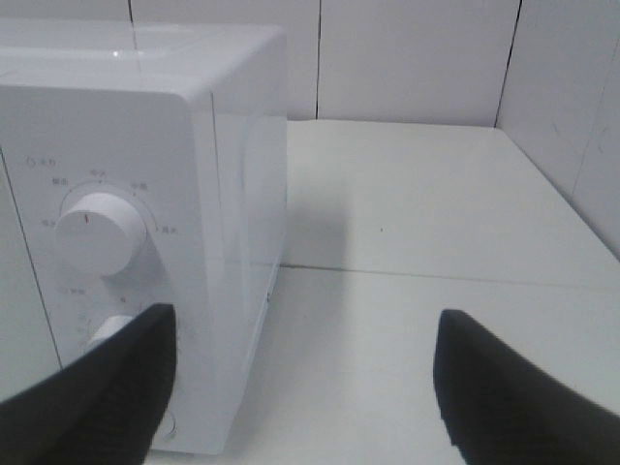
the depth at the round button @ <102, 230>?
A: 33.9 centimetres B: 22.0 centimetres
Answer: B
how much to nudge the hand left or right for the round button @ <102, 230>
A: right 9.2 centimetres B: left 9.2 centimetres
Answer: B
